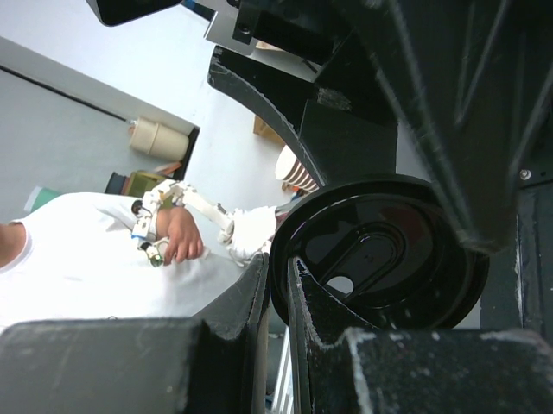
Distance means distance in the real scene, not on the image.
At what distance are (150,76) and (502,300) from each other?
2.288m

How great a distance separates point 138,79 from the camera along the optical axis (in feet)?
6.938

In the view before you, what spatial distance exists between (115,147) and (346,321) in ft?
8.098

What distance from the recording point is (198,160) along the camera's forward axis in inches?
86.42

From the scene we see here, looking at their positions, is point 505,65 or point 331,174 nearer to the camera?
point 505,65

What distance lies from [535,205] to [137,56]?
2331 millimetres

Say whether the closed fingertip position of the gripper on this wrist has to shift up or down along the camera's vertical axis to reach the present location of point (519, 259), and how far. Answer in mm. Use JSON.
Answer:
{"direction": "down", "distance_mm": 40}

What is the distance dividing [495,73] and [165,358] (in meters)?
0.110

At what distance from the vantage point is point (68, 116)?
6.968 ft

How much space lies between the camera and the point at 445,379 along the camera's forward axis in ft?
0.098

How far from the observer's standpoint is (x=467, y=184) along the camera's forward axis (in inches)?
3.53

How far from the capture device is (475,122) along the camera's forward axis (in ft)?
0.304

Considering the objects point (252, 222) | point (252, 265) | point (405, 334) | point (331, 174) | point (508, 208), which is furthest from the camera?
point (252, 222)

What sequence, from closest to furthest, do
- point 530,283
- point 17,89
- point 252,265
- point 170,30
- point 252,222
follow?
point 252,265
point 530,283
point 252,222
point 17,89
point 170,30

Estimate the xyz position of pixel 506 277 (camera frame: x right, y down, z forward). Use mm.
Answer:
(279, 81, 420)

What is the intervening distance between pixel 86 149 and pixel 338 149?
2393 mm

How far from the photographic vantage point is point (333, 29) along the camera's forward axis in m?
0.146

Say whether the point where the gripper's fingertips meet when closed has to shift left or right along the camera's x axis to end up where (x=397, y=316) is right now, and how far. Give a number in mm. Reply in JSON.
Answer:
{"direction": "right", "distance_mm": 56}

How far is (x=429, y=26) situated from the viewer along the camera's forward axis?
88 mm

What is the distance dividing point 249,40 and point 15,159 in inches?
93.97

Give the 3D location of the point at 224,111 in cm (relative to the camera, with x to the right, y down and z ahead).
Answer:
(-40.7, -69.3, 233.4)

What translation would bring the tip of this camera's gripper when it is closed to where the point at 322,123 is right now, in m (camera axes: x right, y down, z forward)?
(0.020, -0.060, 0.010)

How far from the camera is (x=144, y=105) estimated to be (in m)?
2.159

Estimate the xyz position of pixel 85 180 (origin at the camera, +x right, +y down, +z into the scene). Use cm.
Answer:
(-124.2, -19.9, 212.0)

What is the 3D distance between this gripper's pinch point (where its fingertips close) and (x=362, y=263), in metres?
0.036

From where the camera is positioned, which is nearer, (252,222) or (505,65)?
(505,65)

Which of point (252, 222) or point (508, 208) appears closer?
point (508, 208)
